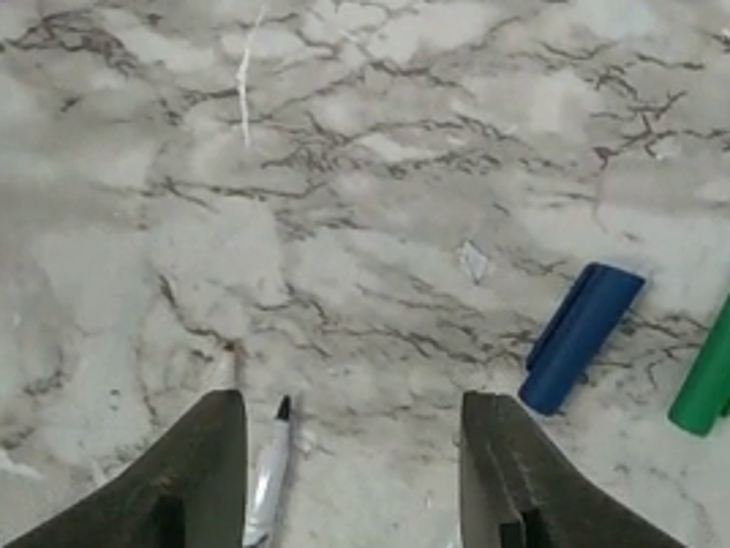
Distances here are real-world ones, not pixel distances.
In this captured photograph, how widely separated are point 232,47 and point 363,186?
55mm

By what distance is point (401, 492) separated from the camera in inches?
11.25

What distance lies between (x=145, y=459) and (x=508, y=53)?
7.26 inches

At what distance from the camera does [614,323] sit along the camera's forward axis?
0.26 meters

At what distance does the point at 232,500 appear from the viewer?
130 mm

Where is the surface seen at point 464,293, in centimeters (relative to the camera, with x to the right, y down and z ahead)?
(2.6, 0.5, 27.9)

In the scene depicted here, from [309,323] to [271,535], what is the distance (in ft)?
0.20

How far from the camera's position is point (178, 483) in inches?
4.17

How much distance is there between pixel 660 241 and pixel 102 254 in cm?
15.9

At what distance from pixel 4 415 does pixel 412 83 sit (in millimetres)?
161

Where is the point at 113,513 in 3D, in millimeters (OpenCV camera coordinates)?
(-23, 22, 99)

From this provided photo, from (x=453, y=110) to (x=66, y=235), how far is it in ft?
0.40

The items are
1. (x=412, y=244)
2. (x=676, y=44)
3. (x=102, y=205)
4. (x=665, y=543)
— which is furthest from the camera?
(x=102, y=205)

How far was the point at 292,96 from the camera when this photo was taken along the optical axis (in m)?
0.29

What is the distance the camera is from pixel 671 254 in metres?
0.26

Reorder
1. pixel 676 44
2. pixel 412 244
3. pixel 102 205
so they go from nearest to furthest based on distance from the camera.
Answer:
1. pixel 676 44
2. pixel 412 244
3. pixel 102 205

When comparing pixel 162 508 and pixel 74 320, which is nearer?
pixel 162 508

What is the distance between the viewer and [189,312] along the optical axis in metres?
0.31

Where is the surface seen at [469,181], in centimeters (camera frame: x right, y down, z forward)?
(2.7, -2.4, 27.7)

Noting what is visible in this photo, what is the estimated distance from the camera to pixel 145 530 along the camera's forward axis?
95 millimetres

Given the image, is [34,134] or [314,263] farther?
[34,134]

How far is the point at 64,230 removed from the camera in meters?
0.32

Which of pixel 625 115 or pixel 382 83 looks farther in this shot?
pixel 382 83
